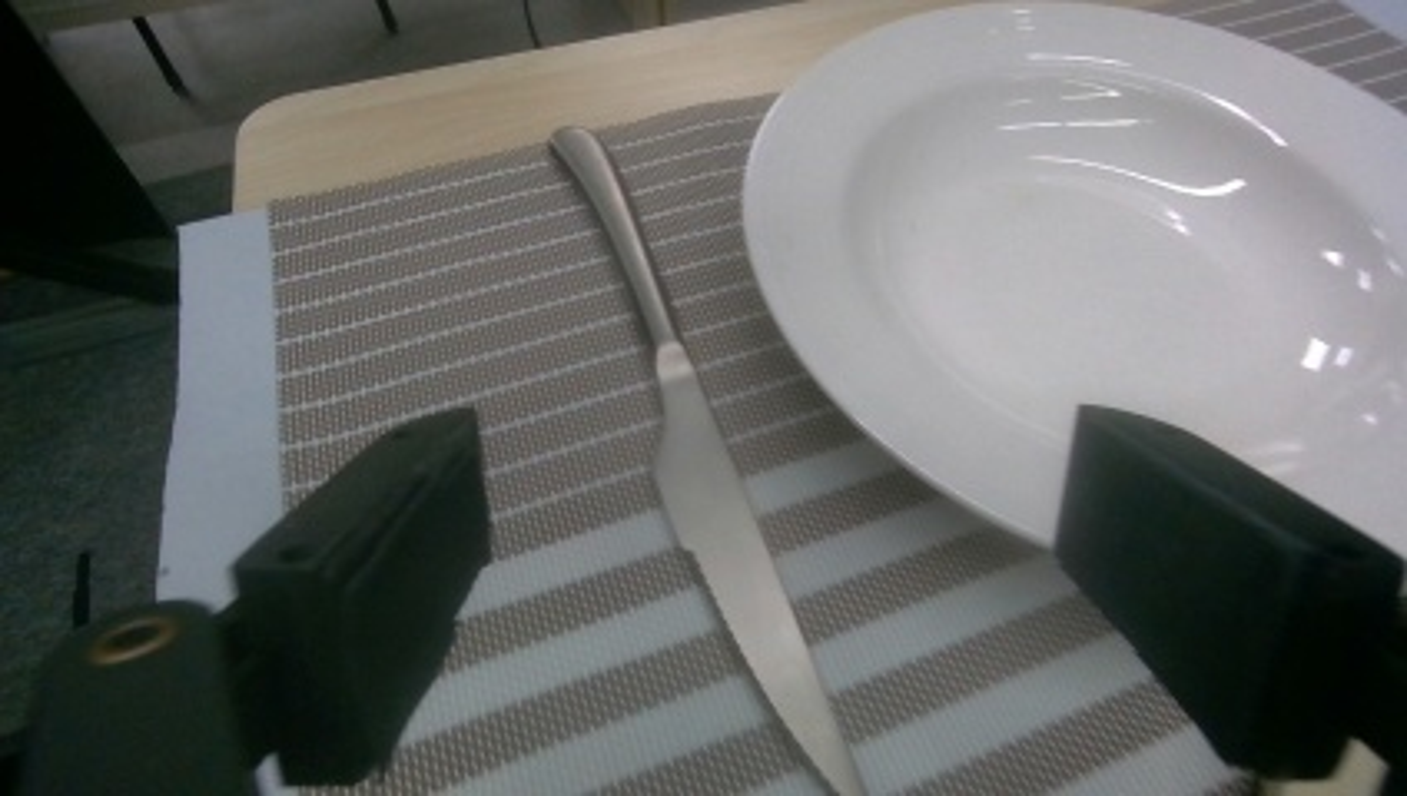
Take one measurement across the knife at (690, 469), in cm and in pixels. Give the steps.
Real size ≈ 2.1 cm
Opposite edges: (655, 483), (729, 454)
Size in pixels = √((729 − 655)² + (483 − 454)²) = 79 px
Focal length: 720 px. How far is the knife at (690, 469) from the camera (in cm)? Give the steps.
Depth = focal length × real size ÷ size in pixels = 720 × 2.1 ÷ 79 = 19.1 cm
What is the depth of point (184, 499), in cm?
18.8
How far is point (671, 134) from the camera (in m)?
0.27
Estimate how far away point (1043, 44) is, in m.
0.24
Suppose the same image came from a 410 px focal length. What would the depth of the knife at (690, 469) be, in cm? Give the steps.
Depth = focal length × real size ÷ size in pixels = 410 × 2.1 ÷ 79 = 10.9 cm
